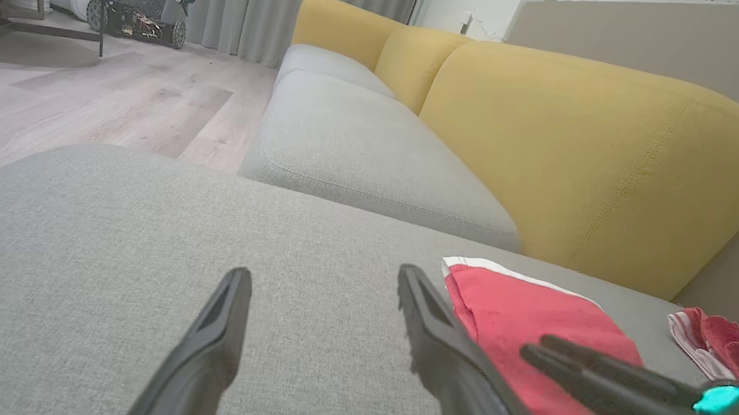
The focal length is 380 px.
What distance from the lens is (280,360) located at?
227 mm

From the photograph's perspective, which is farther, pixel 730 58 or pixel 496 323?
pixel 730 58

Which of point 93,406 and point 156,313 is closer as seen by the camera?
point 93,406

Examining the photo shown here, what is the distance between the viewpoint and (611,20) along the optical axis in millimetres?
1288

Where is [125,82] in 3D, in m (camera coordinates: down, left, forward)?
(-0.623, 1.198, 1.764)

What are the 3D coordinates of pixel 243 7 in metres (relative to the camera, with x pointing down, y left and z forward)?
(-1.764, 1.107, 3.346)

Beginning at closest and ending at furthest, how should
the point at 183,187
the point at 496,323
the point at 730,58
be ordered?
the point at 496,323
the point at 183,187
the point at 730,58

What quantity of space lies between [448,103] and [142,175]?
4.024 ft

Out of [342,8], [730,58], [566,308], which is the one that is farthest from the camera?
[342,8]

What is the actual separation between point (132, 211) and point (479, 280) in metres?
0.304

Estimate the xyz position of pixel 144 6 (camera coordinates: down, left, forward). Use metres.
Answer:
(-1.506, 1.667, 2.717)

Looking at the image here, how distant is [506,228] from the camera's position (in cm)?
77.4

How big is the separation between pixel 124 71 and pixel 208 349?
2359 millimetres

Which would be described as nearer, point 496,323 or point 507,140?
point 496,323

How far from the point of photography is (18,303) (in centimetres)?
19.4

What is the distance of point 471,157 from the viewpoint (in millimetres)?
1157

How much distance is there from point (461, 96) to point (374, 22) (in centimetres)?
166.9

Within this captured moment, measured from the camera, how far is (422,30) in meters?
2.199

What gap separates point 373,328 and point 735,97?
1.015 meters

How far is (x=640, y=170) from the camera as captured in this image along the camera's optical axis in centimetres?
67.9

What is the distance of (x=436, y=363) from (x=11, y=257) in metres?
0.297

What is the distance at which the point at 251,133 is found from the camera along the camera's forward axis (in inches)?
69.78

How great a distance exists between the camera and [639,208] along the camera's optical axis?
2.278 ft
